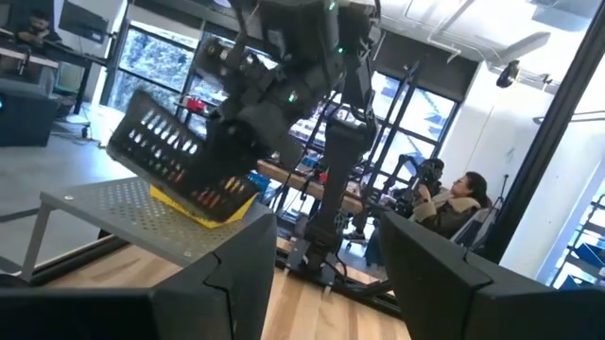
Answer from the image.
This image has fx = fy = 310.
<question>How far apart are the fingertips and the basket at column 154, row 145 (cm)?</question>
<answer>22.0 cm</answer>
